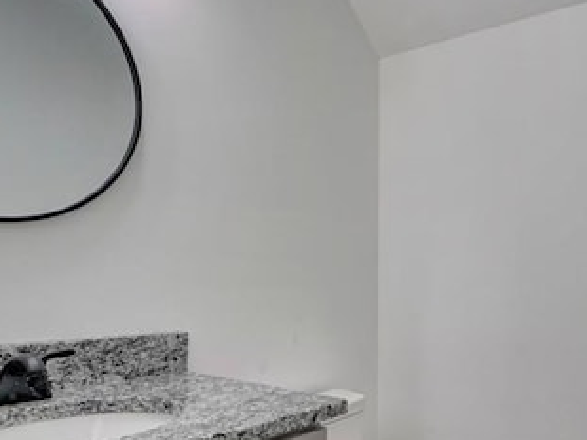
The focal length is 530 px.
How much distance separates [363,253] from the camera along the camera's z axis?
2021mm

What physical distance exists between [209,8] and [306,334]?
1.01 meters

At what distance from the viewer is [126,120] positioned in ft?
4.64

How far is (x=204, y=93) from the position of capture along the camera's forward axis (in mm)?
1586

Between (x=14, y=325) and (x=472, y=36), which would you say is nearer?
(x=14, y=325)

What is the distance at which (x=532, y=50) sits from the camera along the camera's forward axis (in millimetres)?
1684

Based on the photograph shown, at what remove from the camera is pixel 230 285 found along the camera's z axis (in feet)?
5.20

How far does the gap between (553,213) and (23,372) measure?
1.45m

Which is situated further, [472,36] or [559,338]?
[472,36]

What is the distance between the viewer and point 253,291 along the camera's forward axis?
1.64 m

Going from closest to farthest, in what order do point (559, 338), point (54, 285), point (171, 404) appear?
1. point (171, 404)
2. point (54, 285)
3. point (559, 338)

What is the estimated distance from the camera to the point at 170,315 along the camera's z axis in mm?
1445

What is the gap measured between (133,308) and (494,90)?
4.36 ft

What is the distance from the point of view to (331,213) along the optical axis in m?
1.90

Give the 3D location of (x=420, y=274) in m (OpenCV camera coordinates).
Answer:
(0.49, 0.21, 1.94)

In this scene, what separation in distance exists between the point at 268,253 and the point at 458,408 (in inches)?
34.5

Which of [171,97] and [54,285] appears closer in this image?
[54,285]

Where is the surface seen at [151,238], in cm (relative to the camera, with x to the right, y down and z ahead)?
(-34, 5, 144)

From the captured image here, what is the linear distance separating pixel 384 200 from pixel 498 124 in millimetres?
541

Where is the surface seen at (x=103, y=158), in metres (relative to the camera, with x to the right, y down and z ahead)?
(-0.42, -0.13, 1.38)

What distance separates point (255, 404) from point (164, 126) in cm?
81

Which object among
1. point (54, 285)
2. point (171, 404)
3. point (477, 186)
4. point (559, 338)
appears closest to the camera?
point (171, 404)

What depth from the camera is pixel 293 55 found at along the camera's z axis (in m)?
1.82
